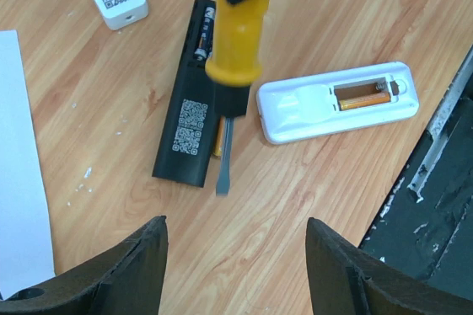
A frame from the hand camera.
Turned a quarter turn counterclockwise, would the black remote seen at (194,111) sit above the white remote seen at (335,101) in the picture? Answer in JSON.
Answer: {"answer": "no"}
To measure how far the white remote seen at (335,101) is from the gripper, holding the tape's zero end at the white remote seen at (335,101), which way would the tape run as seen from the camera, left or right? Answer in JSON.
Answer: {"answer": "left"}
